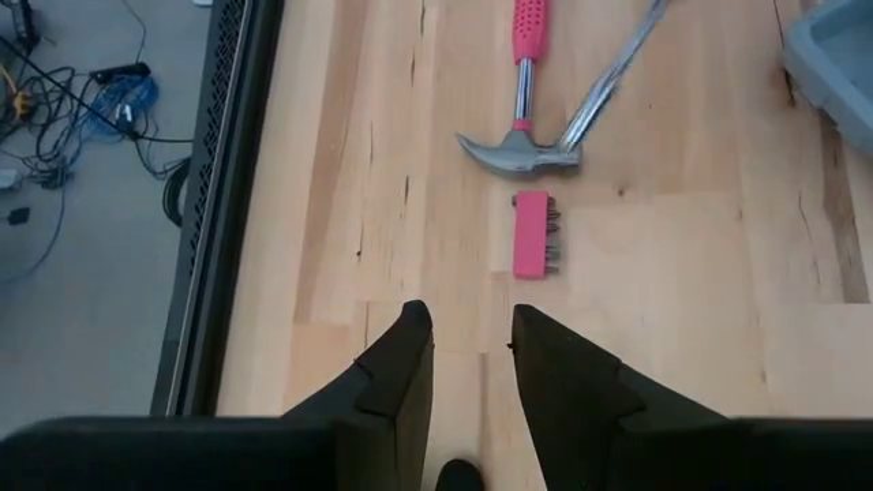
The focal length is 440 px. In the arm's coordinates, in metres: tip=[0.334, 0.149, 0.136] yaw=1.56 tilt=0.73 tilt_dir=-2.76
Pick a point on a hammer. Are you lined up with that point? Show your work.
Hammer: at (520, 158)
Spot straight below the gripper: (544, 363)
Gap right in the picture: about -0.003 m
Gap up in the picture: about 0.112 m
Picture right, in the arm's axes = (cos(yaw), sin(yaw)) = (cos(1.56), sin(1.56)) = (0.011, 1.000)
Picture up, in the arm's axes = (-sin(yaw), cos(yaw)) = (-1.000, 0.011)
Move = gap right * picture right + gap up * picture up = -0.003 * (0.011, 1.000) + 0.112 * (-1.000, 0.011) = (-0.112, -0.002) m
Goal = tip + move = (0.334, 0.149) + (-0.112, -0.002) = (0.222, 0.147) m
Length of the move = sqrt((-0.112)^2 + (-0.002)^2) = 0.112 m
Lined up (within 0.02 m)? 0.112 >= 0.02, so no
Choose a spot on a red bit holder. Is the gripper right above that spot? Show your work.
Red bit holder: at (538, 253)
Spot straight below the gripper: (544, 363)
Gap right in the picture: about 0.001 m
Gap up in the picture: about 0.058 m
Picture right, in the arm's axes = (cos(yaw), sin(yaw)) = (cos(1.56), sin(1.56)) = (0.011, 1.000)
Picture up, in the arm's axes = (-sin(yaw), cos(yaw)) = (-1.000, 0.011)
Move = gap right * picture right + gap up * picture up = 0.001 * (0.011, 1.000) + 0.058 * (-1.000, 0.011) = (-0.058, 0.002) m
Goal = tip + move = (0.334, 0.149) + (-0.058, 0.002) = (0.276, 0.151) m
Length of the move = sqrt((-0.058)^2 + 0.002^2) = 0.058 m
Lined up (within 0.02 m)? 0.058 >= 0.02, so no
